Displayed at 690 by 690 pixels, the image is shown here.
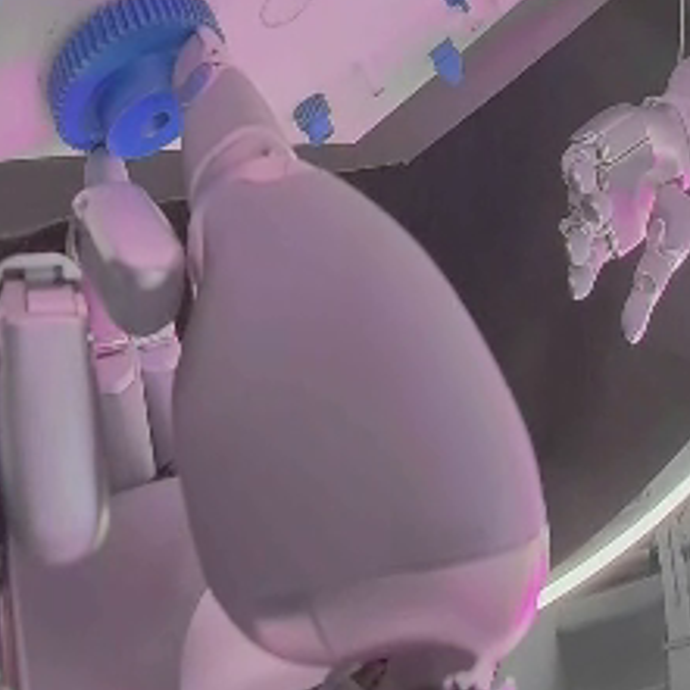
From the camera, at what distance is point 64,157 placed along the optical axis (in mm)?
135

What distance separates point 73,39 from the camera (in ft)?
0.271

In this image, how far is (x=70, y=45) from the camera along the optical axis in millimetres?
83

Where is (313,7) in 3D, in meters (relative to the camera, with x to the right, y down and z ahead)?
(-0.008, -0.107, 0.147)

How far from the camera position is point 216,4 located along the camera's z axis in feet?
0.366

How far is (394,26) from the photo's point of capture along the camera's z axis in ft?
0.683

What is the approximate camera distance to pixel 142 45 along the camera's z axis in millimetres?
92

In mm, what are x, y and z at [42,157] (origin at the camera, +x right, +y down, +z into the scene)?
(-114, -54, 124)

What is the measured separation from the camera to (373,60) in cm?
23.6

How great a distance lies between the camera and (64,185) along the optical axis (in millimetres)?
153

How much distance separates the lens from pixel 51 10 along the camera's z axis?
2.83 inches
